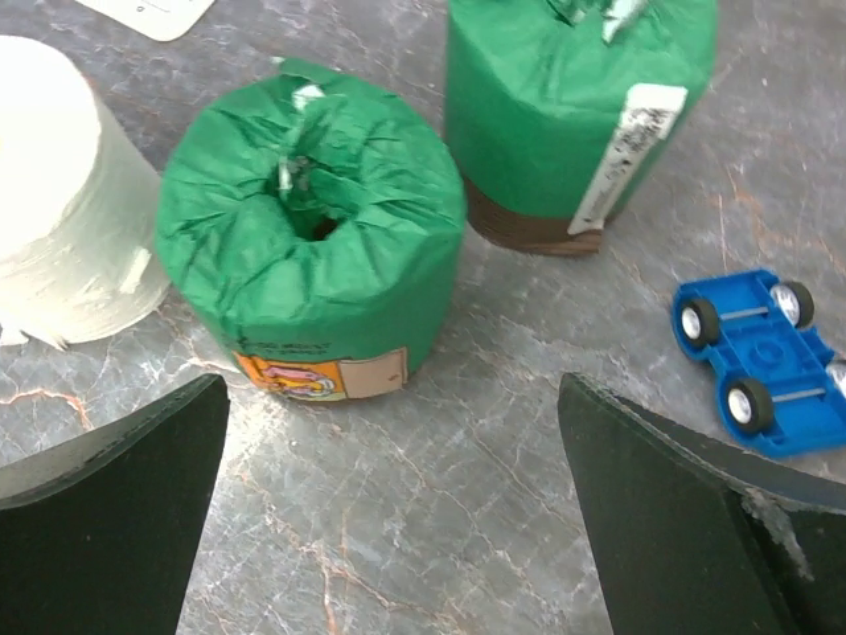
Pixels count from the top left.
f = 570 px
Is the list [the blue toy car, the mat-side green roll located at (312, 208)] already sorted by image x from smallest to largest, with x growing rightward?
no
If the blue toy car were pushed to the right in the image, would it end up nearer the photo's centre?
no
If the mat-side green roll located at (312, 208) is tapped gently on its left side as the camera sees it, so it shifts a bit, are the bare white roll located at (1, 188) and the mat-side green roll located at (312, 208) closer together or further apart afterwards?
further apart
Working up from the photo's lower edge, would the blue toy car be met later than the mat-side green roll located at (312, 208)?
no
